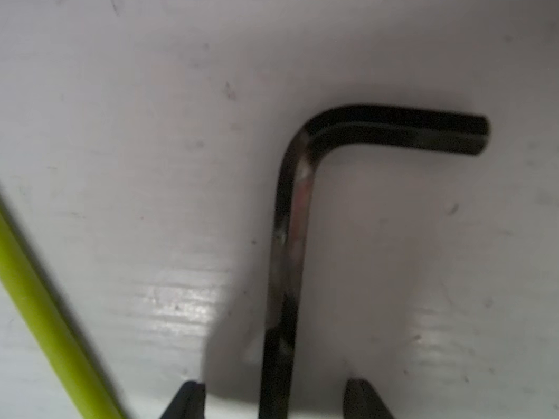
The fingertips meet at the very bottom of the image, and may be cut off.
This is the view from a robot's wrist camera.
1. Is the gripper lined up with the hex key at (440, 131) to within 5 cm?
No
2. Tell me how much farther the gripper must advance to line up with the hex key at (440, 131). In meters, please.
Close to 0.012 m.
